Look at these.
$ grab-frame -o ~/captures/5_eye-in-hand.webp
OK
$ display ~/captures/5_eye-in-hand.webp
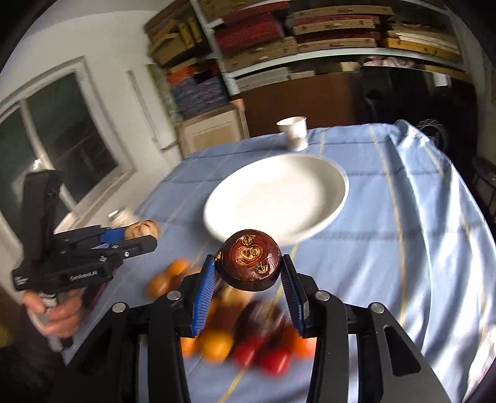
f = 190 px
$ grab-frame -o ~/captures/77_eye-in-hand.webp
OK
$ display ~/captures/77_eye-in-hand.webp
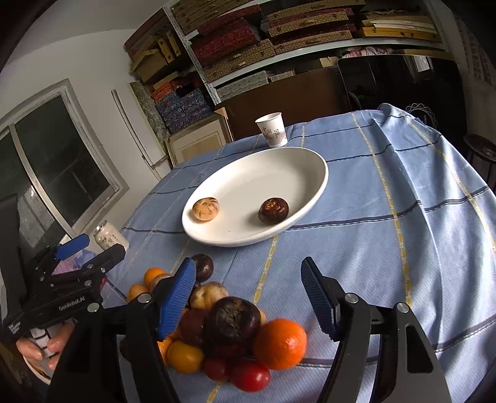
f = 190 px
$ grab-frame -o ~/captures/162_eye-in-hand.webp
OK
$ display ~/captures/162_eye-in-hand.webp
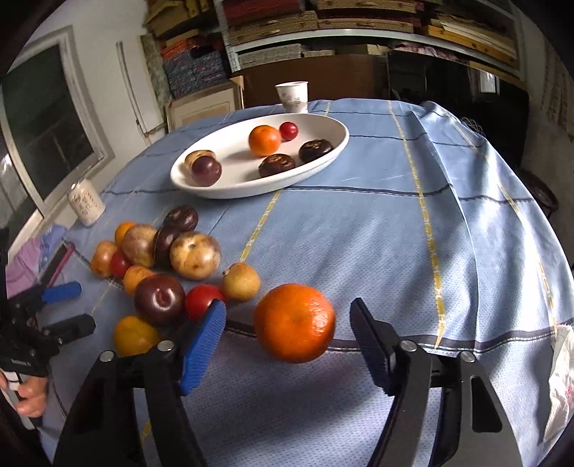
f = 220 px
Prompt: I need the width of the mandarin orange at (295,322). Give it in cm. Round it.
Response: About 4 centimetres

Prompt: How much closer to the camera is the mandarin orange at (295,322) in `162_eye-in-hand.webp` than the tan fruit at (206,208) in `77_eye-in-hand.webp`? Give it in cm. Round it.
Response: 20 centimetres

